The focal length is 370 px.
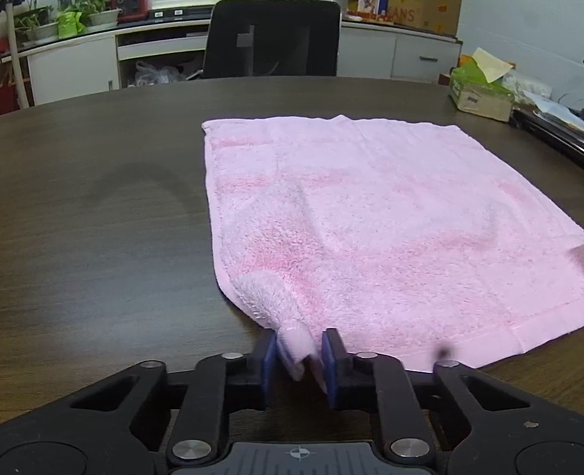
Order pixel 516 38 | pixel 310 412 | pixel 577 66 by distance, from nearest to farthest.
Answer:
pixel 310 412
pixel 577 66
pixel 516 38

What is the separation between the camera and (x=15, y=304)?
0.563ft

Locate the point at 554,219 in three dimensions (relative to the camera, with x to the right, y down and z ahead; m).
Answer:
(0.230, -0.018, 0.268)

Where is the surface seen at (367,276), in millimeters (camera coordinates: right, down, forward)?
(41, 21, 200)

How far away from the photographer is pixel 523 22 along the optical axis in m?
1.171

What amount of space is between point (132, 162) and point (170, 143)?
0.164ft

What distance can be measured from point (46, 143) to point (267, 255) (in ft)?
1.111

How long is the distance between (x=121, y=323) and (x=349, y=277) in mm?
122

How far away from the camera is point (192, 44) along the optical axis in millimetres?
1368

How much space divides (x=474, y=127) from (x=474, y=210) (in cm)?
27.5

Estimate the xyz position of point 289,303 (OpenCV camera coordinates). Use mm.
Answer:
(-1, 31, 174)

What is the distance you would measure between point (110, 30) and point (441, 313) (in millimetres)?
1634

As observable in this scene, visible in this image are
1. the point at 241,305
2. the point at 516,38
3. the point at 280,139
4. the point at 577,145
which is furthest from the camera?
the point at 516,38

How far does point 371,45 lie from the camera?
1541mm

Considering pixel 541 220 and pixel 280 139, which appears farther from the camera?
pixel 280 139

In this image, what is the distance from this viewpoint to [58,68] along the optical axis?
4.013 feet

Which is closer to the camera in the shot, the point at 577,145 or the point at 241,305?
the point at 241,305

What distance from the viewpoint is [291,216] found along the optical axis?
236 mm

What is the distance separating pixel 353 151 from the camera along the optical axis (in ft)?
1.091

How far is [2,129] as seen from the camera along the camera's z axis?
423 mm

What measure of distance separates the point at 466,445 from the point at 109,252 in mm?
217

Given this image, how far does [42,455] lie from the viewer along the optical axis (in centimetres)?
5.0

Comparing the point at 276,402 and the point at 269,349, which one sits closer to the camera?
the point at 269,349
